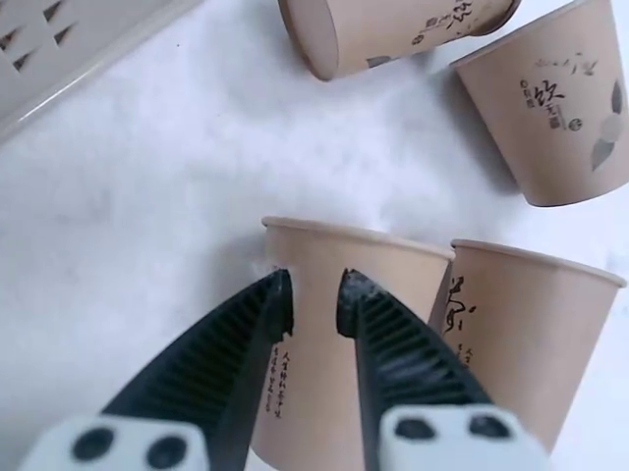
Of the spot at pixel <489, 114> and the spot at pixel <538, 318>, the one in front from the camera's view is the spot at pixel <538, 318>.
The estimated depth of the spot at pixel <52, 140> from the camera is 183 mm.
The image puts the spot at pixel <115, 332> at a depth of 182 mm.
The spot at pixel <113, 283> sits 184 mm from the camera.
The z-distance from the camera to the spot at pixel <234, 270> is 199 mm.
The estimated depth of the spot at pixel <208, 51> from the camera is 205 mm.
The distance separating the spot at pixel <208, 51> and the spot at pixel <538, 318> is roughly 182 mm.
